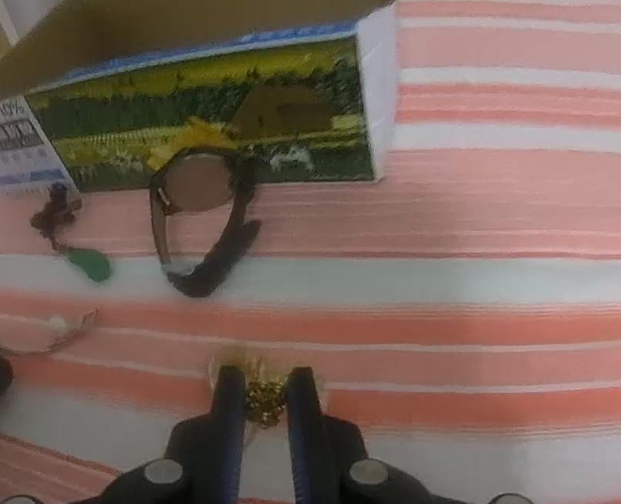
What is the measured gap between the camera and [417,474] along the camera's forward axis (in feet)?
0.458

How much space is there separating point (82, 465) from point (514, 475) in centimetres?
15.6

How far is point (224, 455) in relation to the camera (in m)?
0.081

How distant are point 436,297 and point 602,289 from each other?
0.247 feet

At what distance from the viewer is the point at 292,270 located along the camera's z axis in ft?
0.686

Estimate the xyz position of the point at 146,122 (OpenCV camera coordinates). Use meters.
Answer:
(-0.083, -0.067, 0.228)

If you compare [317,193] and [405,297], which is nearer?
[405,297]

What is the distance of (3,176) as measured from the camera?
276 mm

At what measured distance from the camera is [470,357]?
0.547 ft

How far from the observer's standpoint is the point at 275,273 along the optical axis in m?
0.209

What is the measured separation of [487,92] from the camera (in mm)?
291

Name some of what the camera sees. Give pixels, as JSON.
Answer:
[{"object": "gold chain", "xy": [264, 400]}]

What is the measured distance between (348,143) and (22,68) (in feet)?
0.926

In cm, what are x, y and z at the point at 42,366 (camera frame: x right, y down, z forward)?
(-12.4, 5.4, 19.0)

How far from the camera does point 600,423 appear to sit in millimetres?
137

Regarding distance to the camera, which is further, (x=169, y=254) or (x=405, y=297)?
(x=169, y=254)

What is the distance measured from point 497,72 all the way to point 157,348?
28.9 centimetres

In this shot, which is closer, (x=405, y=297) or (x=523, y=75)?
(x=405, y=297)
